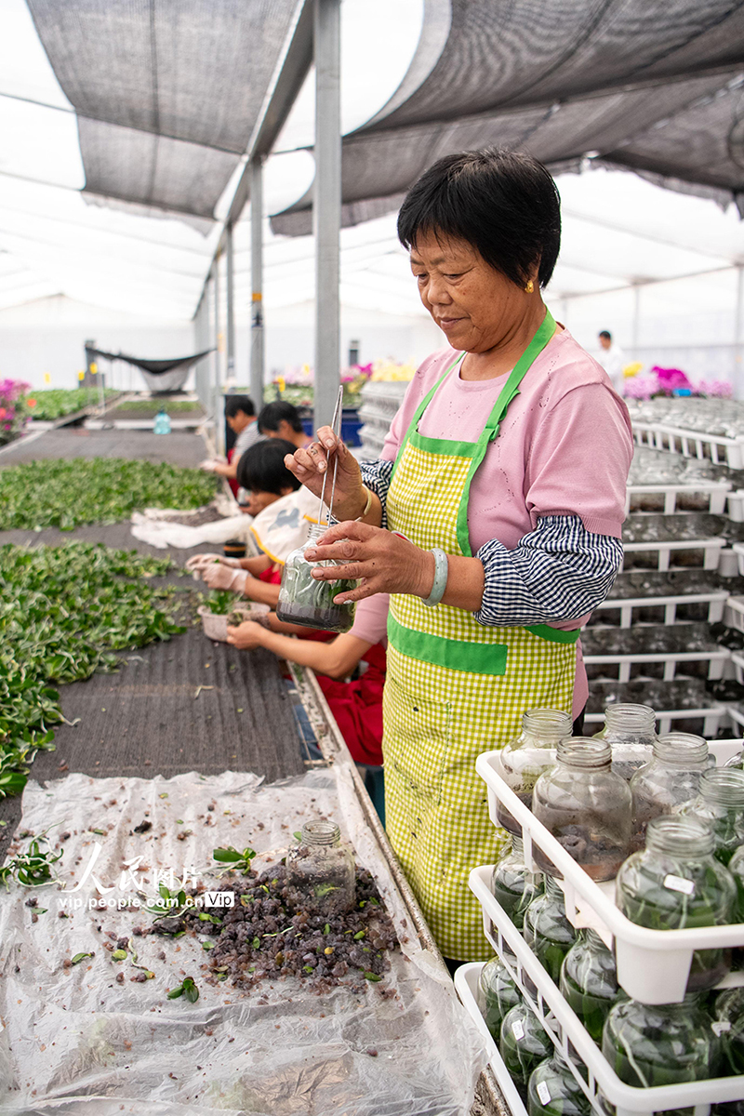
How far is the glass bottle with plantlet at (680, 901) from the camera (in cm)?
91.6
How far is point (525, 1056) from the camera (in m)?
1.233
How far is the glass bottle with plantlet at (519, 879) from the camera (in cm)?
133.2
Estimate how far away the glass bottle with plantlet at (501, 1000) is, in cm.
135.9
